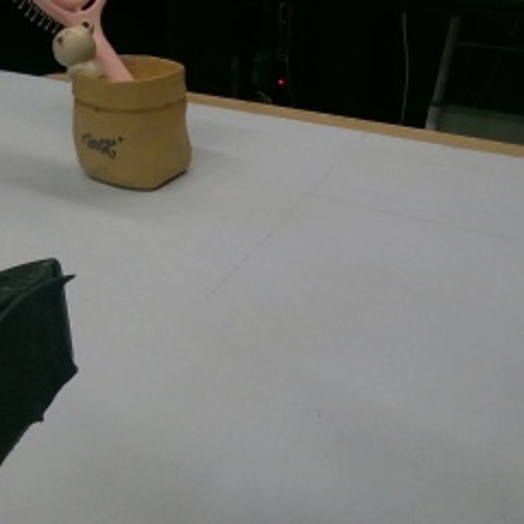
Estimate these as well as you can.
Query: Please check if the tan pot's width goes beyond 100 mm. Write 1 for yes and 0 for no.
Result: 0
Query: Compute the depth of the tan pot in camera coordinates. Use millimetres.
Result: I'd estimate 305 mm.
